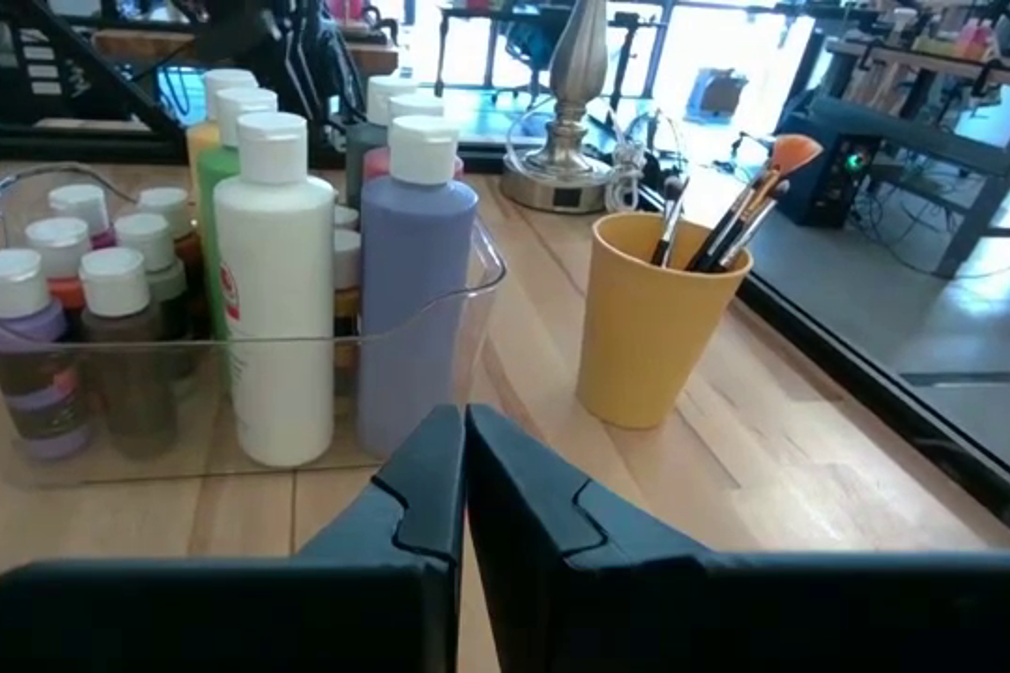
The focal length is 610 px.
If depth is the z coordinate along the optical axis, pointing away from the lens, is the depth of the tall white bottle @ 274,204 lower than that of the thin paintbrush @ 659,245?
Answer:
yes
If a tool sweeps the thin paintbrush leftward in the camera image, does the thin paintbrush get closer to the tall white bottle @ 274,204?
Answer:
yes
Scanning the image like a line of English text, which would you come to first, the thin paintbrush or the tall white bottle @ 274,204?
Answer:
the tall white bottle
